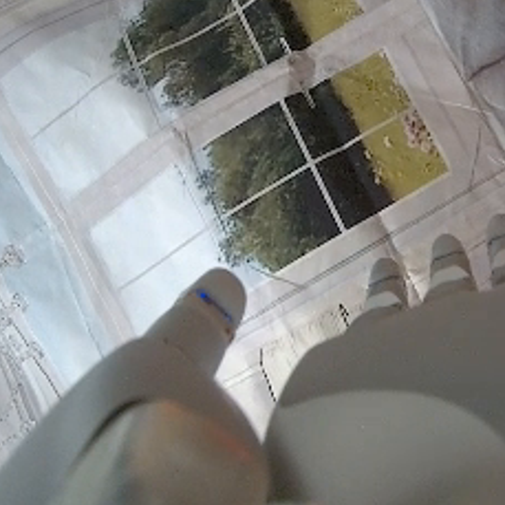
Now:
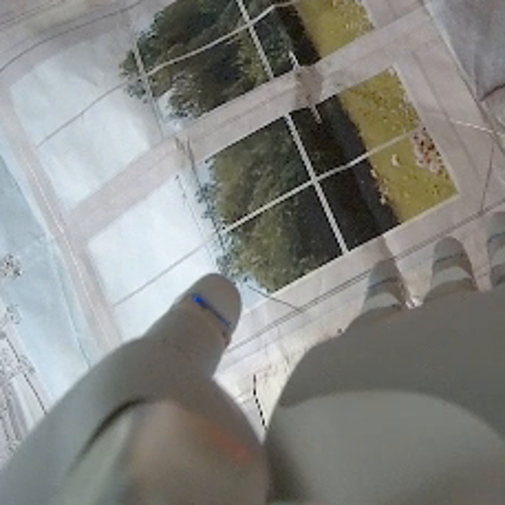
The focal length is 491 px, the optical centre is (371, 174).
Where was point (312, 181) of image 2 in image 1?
[308, 164]
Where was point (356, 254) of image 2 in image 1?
[354, 233]
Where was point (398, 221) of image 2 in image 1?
[392, 200]
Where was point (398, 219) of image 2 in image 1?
[392, 198]
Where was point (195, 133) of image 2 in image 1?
[191, 121]
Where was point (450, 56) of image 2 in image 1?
[438, 37]
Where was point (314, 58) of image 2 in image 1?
[305, 43]
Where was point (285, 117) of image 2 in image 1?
[280, 103]
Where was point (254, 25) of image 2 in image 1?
[244, 11]
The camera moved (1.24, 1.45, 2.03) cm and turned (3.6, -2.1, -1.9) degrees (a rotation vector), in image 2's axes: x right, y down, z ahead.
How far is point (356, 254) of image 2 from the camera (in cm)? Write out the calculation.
Match in image 1: (354, 233)
Lens distortion: small, but non-square pixels can throw off triangulation
Depth ≈ 46.3 cm
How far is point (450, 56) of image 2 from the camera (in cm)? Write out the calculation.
Match in image 1: (438, 37)
Lens distortion: small, but non-square pixels can throw off triangulation
Depth ≈ 51.0 cm
